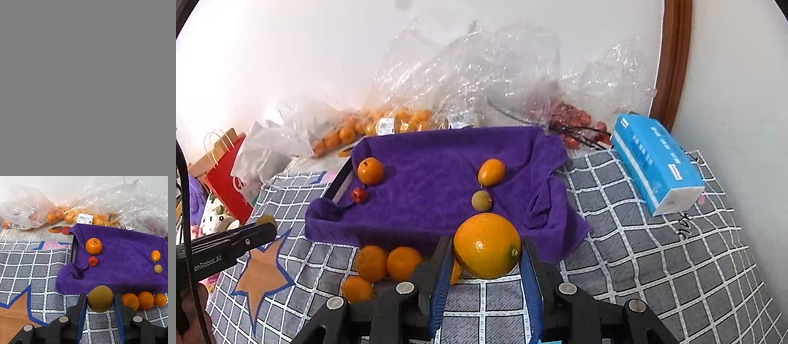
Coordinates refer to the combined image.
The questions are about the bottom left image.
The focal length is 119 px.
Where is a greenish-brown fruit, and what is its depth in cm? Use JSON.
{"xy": [100, 301], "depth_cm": 10.9}
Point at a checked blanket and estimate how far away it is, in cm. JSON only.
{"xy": [20, 271], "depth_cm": 23.6}
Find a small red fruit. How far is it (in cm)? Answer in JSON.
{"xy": [92, 261], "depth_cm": 27.3}
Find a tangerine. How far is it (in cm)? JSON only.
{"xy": [94, 246], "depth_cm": 28.6}
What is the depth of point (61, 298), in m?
0.22
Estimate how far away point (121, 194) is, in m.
0.37
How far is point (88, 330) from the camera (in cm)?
18.9
